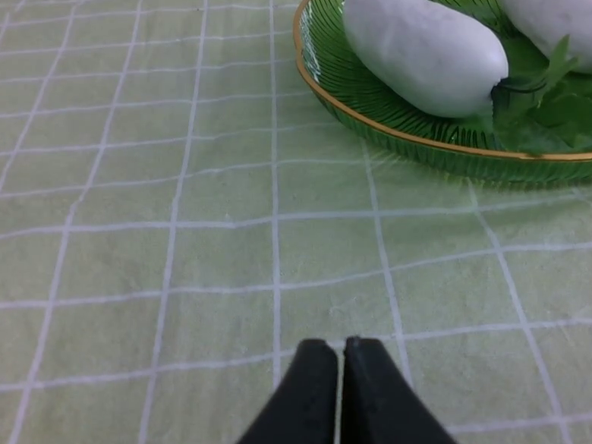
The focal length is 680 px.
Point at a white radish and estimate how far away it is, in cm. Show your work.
Location: (424, 46)
Endpoints: (397, 94), (442, 5)
Apparent size = sqrt((442 - 397)**2 + (94 - 5)**2) = 100 px
Actual size ~ 5.1 cm
Depth = focal length * actual size / apparent size = 680 * 5.1 / 100 = 34.7 cm
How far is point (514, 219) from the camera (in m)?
0.314
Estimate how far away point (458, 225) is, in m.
0.314
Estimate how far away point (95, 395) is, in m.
0.258
